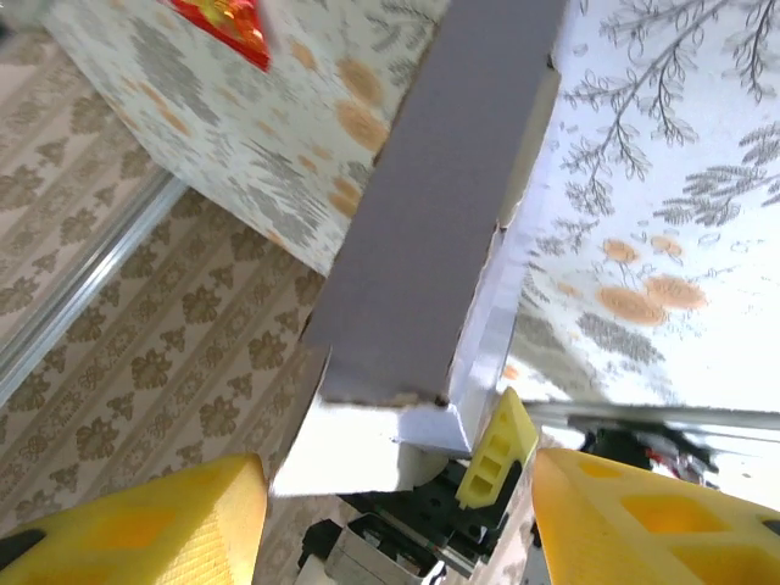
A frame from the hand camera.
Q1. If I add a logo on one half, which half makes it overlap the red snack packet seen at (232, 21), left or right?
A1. Left.

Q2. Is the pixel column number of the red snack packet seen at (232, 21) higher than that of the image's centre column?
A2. No.

